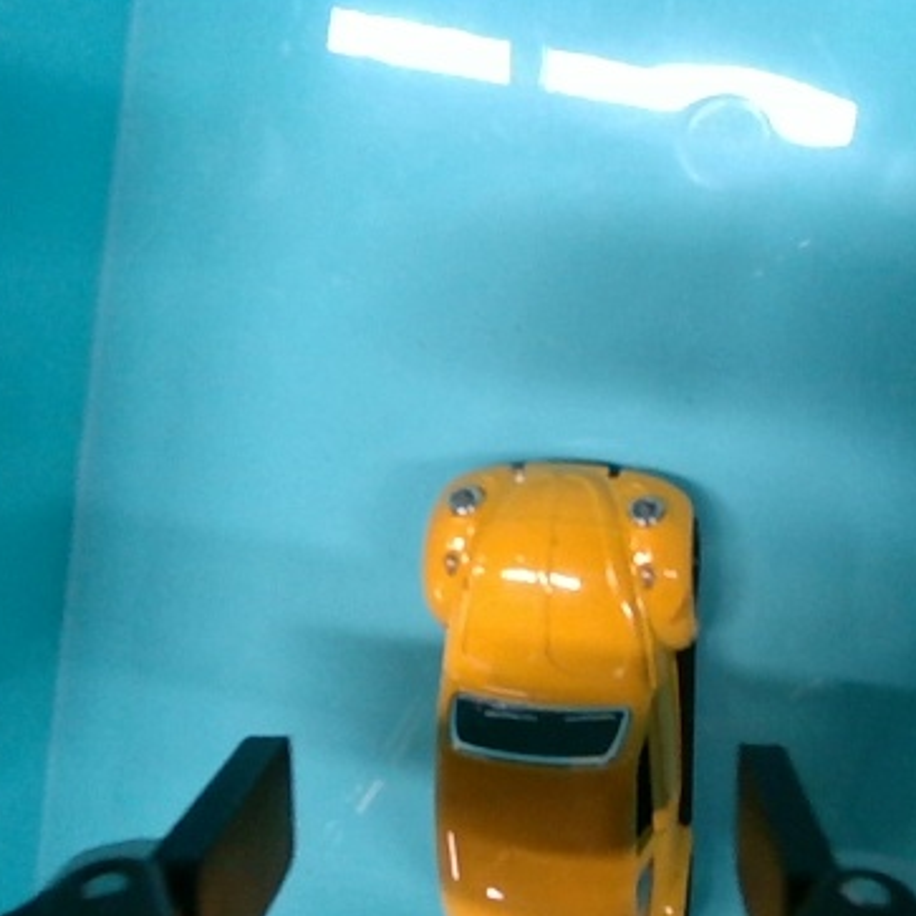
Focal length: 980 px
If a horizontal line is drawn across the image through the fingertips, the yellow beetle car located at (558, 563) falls above it.
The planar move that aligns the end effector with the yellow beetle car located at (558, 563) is 8 millimetres right and 44 millimetres up.
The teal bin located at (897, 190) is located 122 millimetres from the end effector's fingertips.
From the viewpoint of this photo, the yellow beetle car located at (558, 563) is 157 millimetres away.
